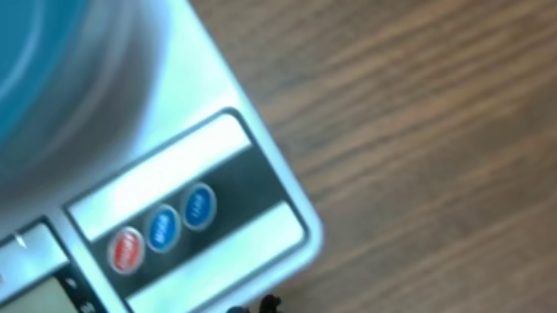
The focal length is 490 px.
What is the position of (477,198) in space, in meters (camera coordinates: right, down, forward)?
(0.079, 0.017, 0.198)

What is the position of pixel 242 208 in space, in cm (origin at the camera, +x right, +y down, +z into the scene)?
(-1.3, 1.8, 17.2)

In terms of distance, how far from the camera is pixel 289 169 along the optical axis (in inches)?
6.91

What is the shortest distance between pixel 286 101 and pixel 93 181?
0.258 feet

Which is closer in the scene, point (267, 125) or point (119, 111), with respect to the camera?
point (119, 111)

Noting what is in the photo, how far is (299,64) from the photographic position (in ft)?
0.650

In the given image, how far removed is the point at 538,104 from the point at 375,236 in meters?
0.087

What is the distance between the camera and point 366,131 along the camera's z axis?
0.197 m

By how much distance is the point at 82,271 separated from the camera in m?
0.164

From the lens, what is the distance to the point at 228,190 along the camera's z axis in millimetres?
171

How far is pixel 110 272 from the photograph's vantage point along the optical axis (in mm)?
165

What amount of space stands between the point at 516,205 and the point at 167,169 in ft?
0.450

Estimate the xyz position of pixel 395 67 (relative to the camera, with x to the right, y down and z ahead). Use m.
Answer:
(0.047, -0.036, 0.201)

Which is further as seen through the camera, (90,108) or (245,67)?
(245,67)

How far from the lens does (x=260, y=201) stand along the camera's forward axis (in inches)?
6.80

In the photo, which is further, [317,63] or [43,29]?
[317,63]

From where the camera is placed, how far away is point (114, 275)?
0.542ft

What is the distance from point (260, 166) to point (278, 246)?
29 mm

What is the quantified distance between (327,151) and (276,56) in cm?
4.2

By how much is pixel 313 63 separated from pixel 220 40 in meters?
0.038

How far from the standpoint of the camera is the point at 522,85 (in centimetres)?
20.5
